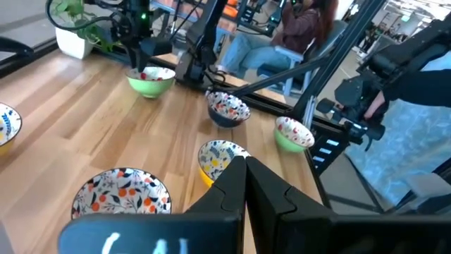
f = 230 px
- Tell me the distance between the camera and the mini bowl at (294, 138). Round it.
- 66 centimeters
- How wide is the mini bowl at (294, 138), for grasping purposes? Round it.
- 11 centimeters
